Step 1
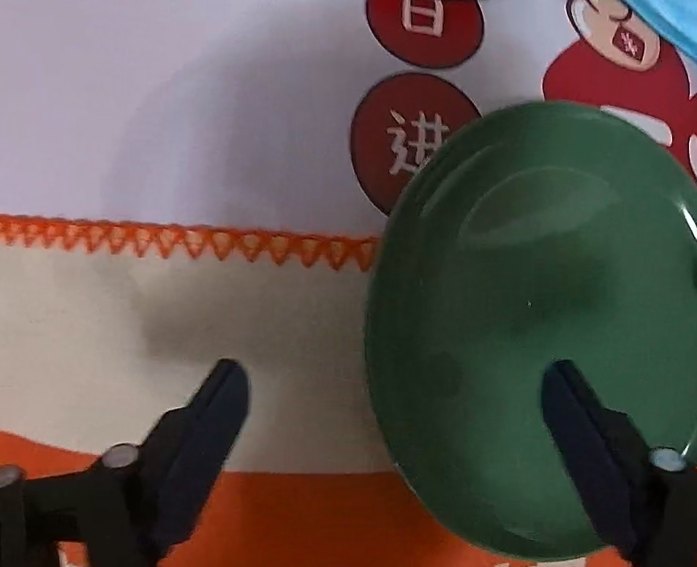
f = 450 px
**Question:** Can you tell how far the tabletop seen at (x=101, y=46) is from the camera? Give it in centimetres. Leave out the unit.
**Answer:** 15.1

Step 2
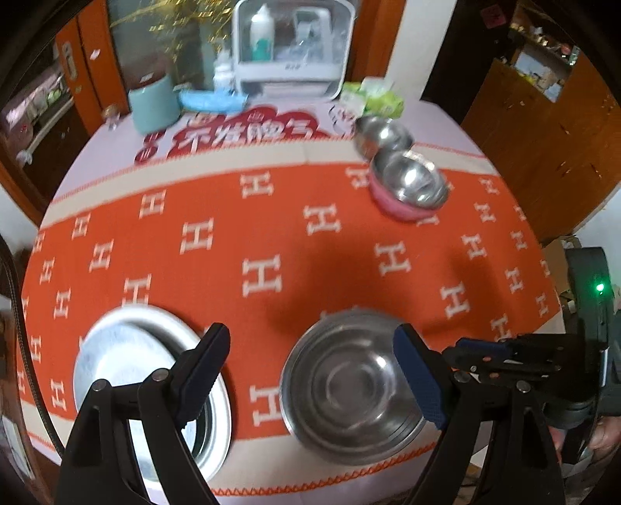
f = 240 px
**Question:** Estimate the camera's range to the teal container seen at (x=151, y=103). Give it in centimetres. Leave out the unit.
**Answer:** 33.7

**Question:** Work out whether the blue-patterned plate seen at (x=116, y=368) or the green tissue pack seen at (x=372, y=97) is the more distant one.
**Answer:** green tissue pack

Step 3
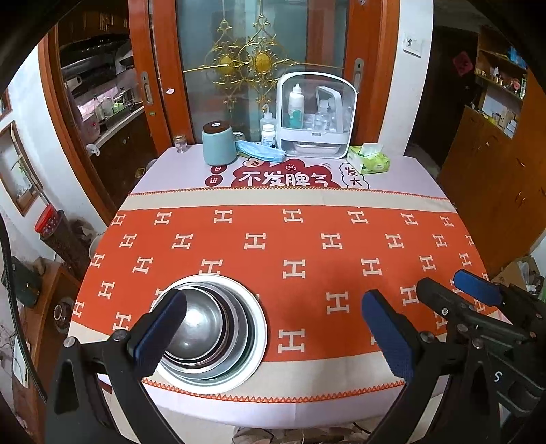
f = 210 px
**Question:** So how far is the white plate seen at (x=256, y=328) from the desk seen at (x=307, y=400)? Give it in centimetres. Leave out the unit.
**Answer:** 15.6

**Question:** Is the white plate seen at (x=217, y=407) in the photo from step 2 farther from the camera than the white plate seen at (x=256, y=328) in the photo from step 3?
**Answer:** No

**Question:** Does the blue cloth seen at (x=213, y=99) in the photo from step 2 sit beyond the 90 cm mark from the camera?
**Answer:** No

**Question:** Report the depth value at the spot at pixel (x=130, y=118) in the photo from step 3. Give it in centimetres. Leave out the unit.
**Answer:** 126.7

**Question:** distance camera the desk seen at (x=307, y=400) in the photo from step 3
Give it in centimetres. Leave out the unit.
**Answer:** 25.5

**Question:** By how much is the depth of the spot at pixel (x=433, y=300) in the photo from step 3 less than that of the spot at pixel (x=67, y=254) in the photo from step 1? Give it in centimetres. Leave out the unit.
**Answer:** 3.3

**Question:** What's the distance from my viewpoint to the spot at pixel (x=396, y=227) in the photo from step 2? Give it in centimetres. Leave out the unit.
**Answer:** 33.4

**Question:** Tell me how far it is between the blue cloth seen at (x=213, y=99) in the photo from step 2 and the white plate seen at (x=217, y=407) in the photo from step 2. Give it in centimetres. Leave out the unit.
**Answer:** 57.0

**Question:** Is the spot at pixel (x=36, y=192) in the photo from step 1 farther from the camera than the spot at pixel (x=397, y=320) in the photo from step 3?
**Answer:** Yes

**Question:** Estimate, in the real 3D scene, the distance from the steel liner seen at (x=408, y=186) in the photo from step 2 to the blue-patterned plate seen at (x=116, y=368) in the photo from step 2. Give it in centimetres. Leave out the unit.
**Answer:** 46.7

